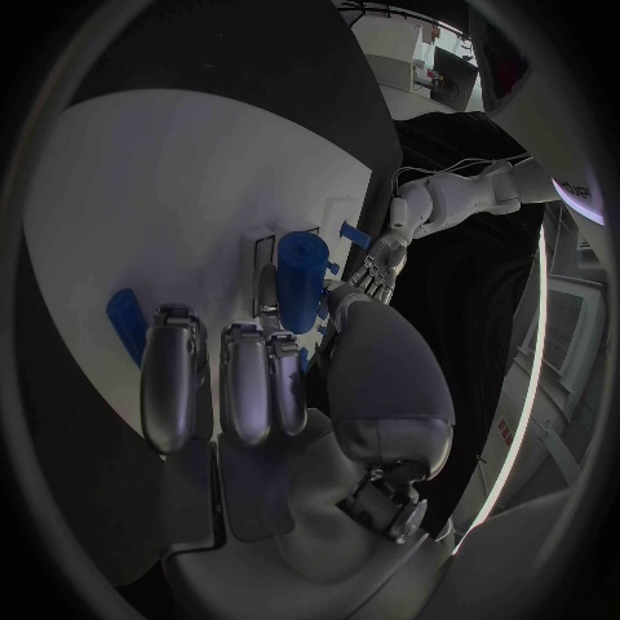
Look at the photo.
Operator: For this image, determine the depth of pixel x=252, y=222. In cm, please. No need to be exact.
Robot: 11
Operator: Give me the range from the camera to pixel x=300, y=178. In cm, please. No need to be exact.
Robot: 13
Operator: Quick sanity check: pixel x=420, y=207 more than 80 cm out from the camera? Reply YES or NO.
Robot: NO.
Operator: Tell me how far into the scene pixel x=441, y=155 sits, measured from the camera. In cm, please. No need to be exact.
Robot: 81
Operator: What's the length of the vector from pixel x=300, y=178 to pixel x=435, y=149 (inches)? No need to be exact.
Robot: 55
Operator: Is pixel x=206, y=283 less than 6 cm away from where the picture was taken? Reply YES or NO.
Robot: NO.
